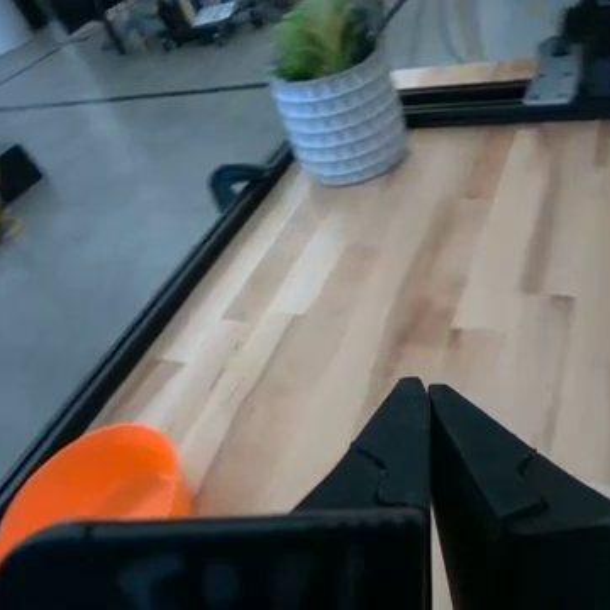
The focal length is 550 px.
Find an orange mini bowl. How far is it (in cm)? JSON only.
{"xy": [109, 480], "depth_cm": 38.9}
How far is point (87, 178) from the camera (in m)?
2.941
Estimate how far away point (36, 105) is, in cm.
397.6
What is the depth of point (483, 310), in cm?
44.1
